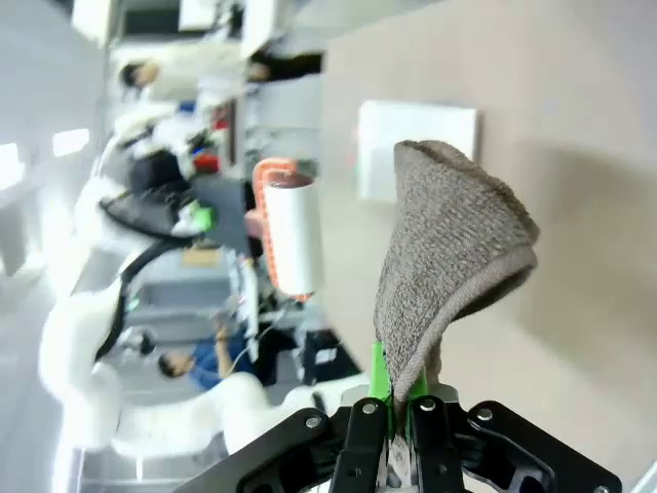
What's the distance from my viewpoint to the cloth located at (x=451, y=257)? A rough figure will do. approx. 111 mm
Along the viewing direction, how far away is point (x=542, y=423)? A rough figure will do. approx. 275 mm
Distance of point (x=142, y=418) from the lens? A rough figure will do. approx. 651 mm
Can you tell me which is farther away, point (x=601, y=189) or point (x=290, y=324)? point (x=290, y=324)
